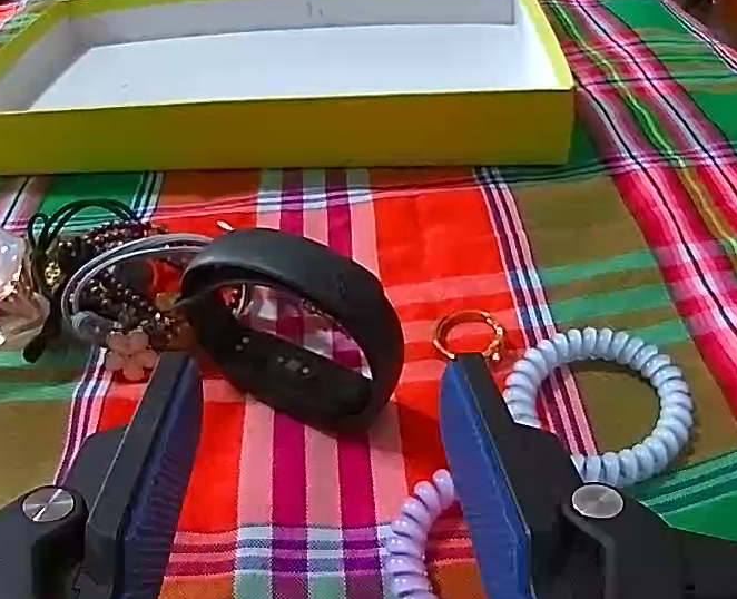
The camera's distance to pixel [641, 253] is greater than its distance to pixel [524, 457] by 13.3 cm.
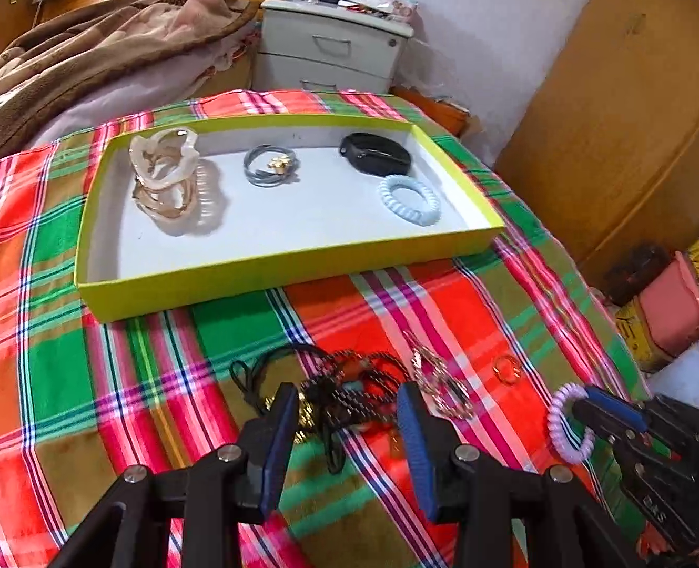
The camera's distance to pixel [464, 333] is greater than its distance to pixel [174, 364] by 5.9 cm.
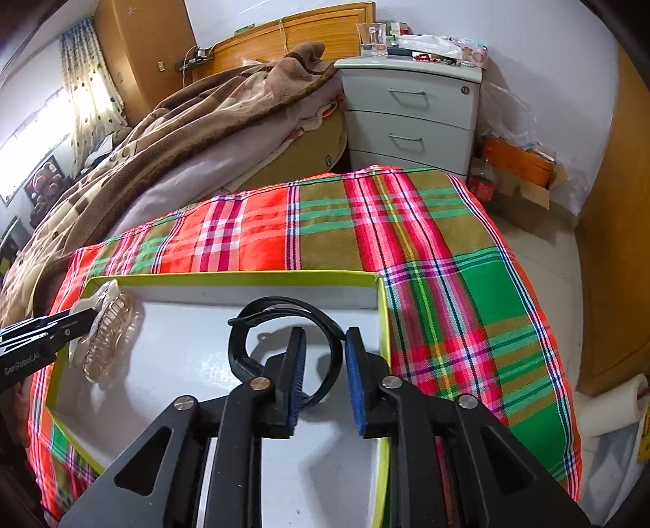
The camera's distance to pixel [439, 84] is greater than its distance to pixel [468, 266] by 28.4 cm.
